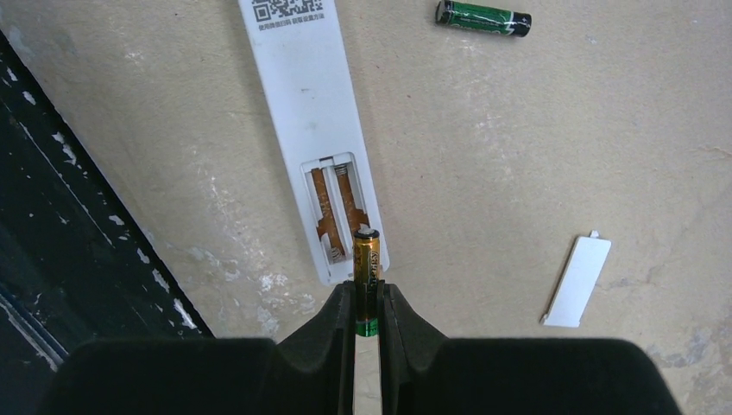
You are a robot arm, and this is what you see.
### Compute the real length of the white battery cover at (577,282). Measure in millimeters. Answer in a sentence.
I'd say 65 millimetres.

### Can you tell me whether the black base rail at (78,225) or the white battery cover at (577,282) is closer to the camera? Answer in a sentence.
The black base rail is closest.

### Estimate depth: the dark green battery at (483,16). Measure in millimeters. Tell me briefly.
Roughly 164 millimetres from the viewpoint.

